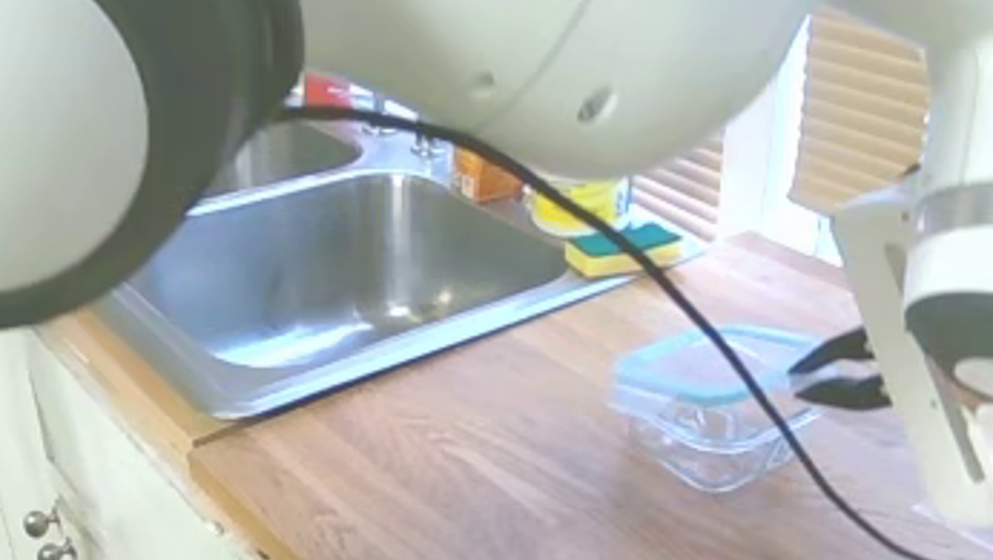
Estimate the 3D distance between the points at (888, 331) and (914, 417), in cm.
5.1
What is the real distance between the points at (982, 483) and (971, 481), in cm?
0.8
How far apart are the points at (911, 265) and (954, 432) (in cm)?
19.6
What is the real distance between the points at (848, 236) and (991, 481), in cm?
15.4
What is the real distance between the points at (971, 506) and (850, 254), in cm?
15.4
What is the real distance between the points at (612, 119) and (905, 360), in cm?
37.8
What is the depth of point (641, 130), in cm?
31.5
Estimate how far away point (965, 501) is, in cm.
62.7
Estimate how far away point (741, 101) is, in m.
0.329
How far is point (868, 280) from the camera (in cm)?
63.7
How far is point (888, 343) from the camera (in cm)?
64.0
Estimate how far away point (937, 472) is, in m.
0.640
